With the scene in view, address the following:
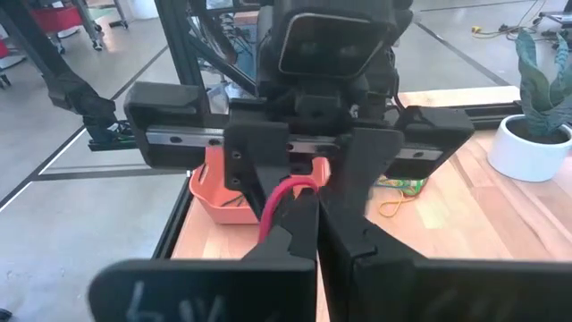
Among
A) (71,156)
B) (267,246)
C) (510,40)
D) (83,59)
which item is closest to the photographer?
(267,246)

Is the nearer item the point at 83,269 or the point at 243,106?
the point at 243,106

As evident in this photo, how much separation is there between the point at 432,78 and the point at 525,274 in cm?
320.1

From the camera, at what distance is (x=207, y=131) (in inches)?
6.21

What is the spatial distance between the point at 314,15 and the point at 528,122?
52.8cm

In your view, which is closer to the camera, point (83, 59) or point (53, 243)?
point (53, 243)

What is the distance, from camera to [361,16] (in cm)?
12.1

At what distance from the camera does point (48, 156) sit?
2280mm

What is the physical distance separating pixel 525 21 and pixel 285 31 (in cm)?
495.1

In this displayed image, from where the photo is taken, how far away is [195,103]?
151mm

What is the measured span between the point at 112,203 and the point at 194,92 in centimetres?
196.1

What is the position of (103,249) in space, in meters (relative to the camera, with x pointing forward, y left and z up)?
(1.518, 0.954, -0.475)

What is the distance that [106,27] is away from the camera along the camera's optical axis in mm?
5058

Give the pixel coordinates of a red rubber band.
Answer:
[284,191]

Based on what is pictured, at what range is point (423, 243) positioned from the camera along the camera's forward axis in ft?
1.34

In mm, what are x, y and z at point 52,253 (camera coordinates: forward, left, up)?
(1526, 1231, -497)

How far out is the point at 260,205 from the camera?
155 mm

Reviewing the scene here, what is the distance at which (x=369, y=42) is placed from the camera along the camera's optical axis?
134mm
